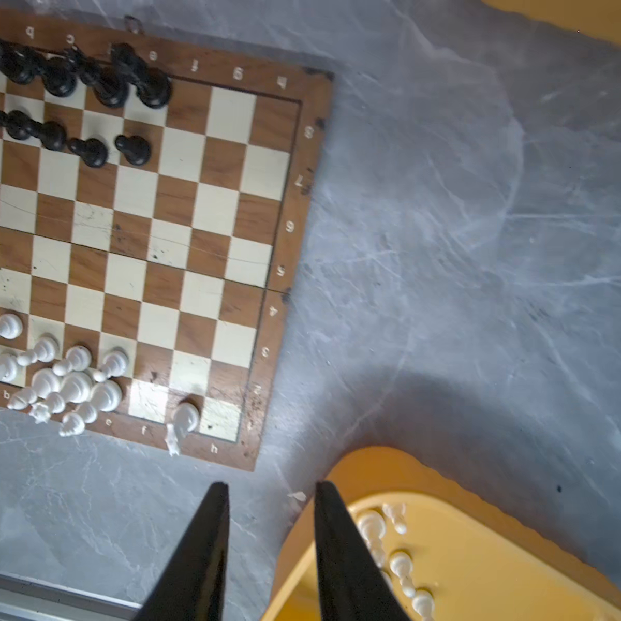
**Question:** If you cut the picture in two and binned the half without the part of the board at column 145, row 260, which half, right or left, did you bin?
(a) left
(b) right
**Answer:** b

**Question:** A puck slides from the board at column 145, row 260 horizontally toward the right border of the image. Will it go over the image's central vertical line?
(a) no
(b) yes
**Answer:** b

